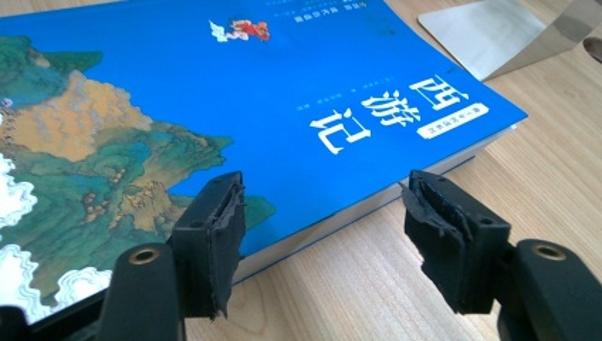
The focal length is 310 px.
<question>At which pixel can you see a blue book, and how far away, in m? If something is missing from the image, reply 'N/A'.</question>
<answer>(234, 107), 0.147 m</answer>
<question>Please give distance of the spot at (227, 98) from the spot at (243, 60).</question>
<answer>The spot at (227, 98) and the spot at (243, 60) are 0.029 m apart.</answer>
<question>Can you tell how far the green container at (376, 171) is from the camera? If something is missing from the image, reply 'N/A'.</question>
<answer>N/A</answer>
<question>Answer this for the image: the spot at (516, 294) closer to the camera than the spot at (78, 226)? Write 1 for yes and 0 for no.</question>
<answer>1</answer>
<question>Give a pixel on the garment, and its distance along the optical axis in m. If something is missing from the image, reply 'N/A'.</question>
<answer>N/A</answer>
